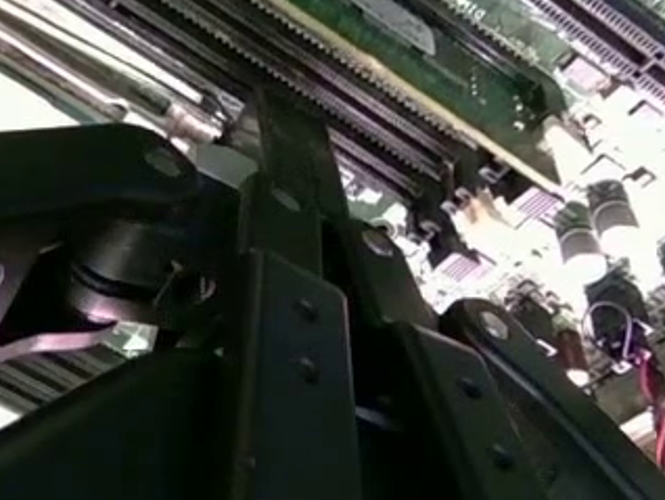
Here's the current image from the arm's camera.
camera range to the point at (574, 9) = 13.7 centimeters
3D distance between the point at (398, 222) and the point at (574, 9) = 6.0 centimeters
closer: the point at (567, 492) or the point at (34, 436) = The point at (34, 436)
